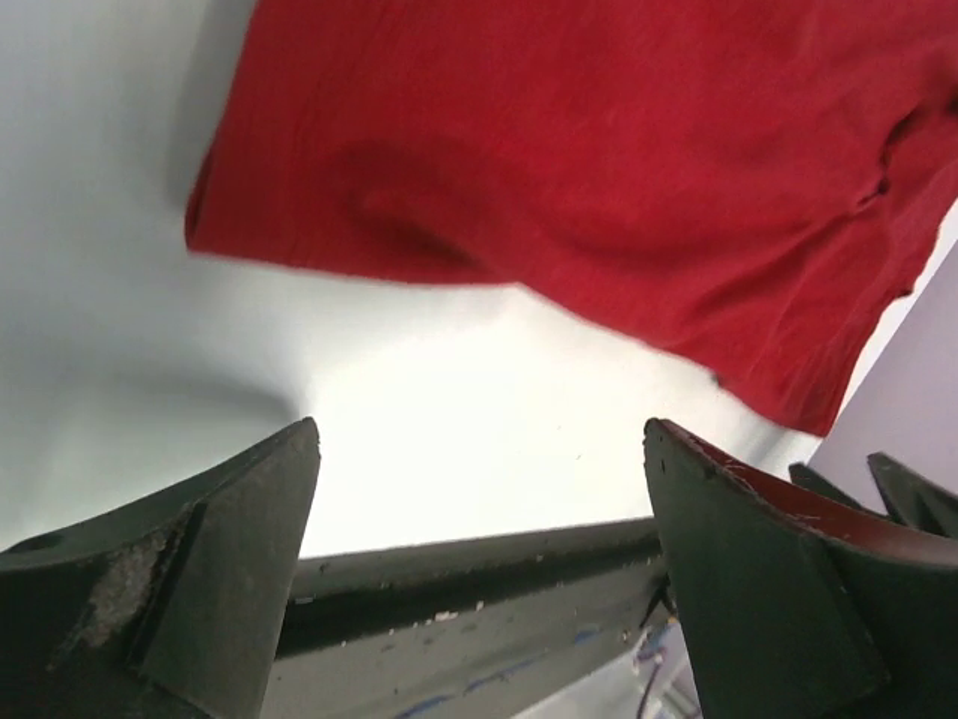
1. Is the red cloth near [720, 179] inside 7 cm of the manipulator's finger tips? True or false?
false
